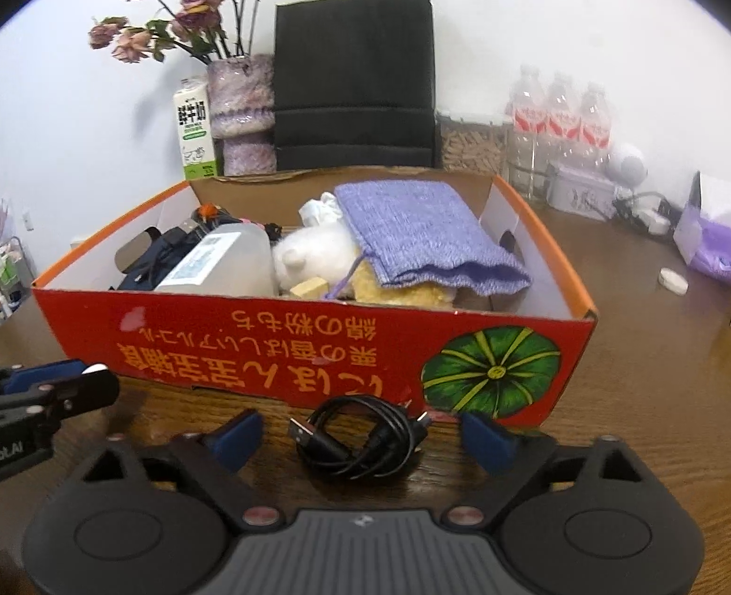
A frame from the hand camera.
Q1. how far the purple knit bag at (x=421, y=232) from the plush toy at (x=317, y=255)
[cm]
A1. 6.7

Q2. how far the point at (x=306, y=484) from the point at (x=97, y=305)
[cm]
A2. 14.4

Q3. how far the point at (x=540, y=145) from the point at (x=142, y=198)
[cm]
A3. 94.0

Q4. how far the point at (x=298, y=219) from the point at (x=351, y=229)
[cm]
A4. 16.4

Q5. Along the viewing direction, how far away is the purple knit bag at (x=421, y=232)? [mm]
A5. 193

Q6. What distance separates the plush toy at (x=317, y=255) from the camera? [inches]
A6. 8.6

